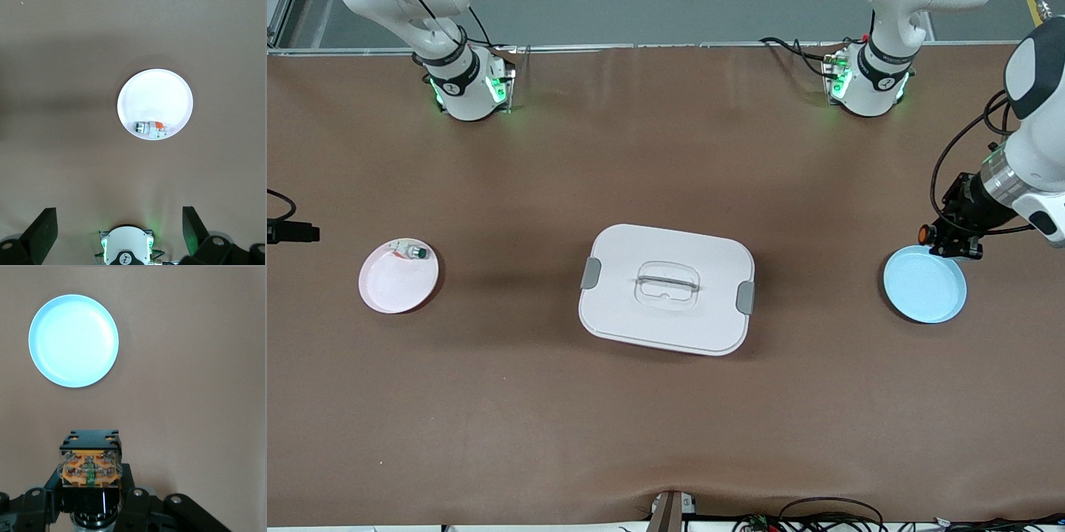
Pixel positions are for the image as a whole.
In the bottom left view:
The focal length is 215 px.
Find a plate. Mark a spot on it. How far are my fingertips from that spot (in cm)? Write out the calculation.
Where the fingertips would meet: at (93, 482), depth ≈ 16.4 cm
Plate: at (73, 340), depth ≈ 45.5 cm
Ahead = object depth − fingertip depth = 45.5 − 16.4 = 29.1 cm
Right of the fingertips ≈ -6.1 cm
Down from the fingertips ≈ -19.2 cm
Straight-line distance = √(ahead² + right² + down²) = √(29.1² + (-6.1)² + (-19.2)²) = 35.4 cm
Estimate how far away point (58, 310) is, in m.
0.44
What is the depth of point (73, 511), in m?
0.13
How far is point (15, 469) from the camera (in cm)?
50.4
